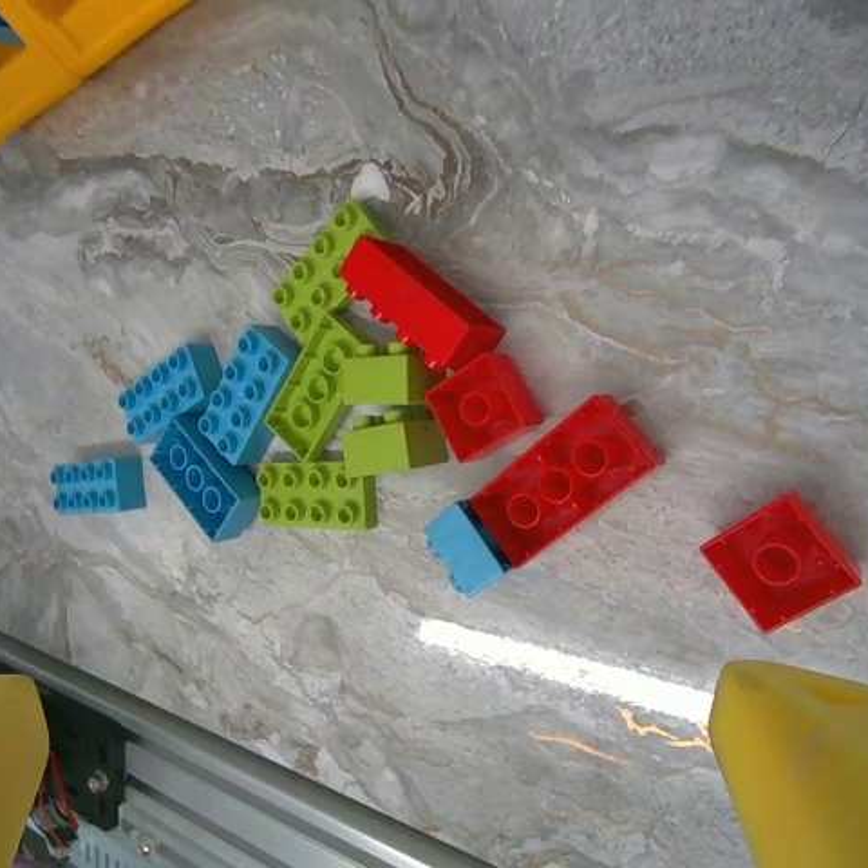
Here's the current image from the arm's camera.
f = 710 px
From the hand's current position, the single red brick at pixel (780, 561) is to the right.
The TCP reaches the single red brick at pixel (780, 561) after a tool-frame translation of 0.124 m to the right, 0.054 m down and 0.106 m forward.
